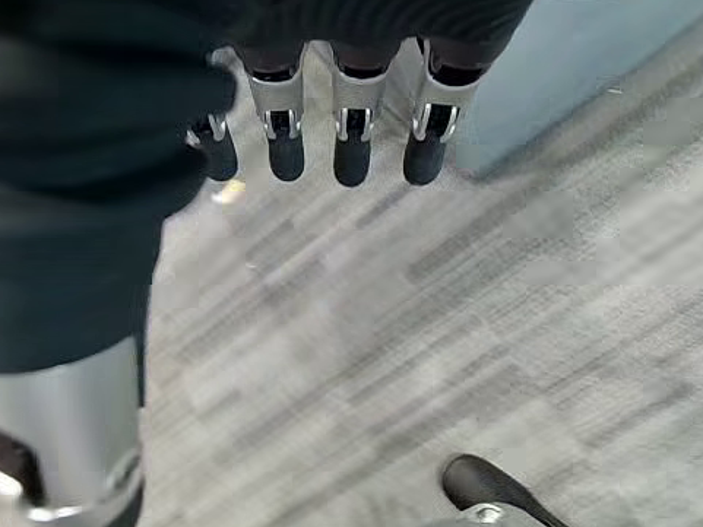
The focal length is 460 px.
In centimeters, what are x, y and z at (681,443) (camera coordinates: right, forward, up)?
(34.6, 50.2, -19.0)

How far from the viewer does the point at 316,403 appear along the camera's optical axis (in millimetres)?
625

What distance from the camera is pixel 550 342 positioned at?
56.4cm

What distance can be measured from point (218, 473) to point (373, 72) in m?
0.65

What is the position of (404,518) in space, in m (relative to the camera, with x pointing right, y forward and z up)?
(0.064, 0.554, -0.312)

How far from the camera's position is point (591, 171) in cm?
59.9

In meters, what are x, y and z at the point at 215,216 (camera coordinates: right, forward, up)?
(-0.234, 0.780, 0.080)

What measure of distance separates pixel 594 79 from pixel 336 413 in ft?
1.81

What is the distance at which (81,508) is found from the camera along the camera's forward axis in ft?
0.19

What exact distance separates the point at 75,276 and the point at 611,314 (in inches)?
23.95

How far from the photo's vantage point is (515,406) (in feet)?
1.82

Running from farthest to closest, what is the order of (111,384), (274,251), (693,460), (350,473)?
1. (274,251)
2. (350,473)
3. (693,460)
4. (111,384)

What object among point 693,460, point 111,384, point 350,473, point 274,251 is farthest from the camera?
point 274,251

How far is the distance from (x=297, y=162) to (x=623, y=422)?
0.51 m

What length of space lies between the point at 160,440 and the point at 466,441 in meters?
0.47

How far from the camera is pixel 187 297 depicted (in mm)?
751

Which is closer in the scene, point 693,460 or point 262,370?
point 693,460

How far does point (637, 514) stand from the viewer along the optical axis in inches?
19.52

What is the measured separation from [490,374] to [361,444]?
0.610 ft

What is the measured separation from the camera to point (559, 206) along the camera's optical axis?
60.0cm

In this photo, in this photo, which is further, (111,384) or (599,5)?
(599,5)

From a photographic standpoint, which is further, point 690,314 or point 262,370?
point 262,370

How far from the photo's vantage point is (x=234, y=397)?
0.67 metres
